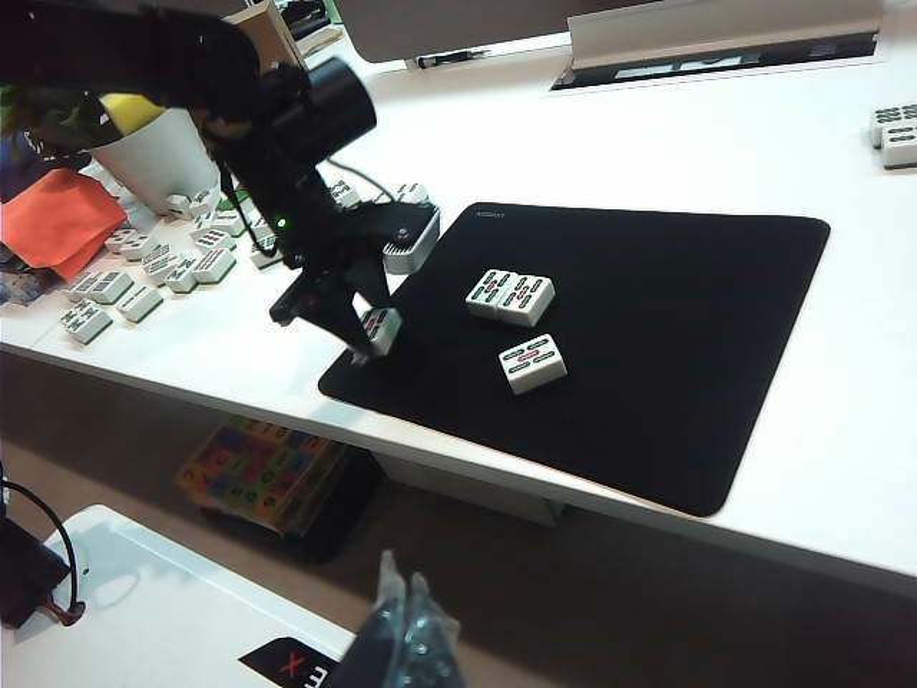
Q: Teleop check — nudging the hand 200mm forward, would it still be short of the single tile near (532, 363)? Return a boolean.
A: true
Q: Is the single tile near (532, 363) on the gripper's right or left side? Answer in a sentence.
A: The lateral correction needed for the single tile near (532, 363) is to the right.
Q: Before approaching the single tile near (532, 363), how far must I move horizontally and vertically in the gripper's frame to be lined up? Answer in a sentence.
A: To line the gripper up with the single tile near (532, 363) in its own frame, it should move 51mm to the right and 190mm down.
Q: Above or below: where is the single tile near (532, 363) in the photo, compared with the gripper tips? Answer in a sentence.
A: In the photo, the single tile near (532, 363) is above the gripper tips.
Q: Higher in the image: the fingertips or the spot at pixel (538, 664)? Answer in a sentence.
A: The fingertips are higher in the image.
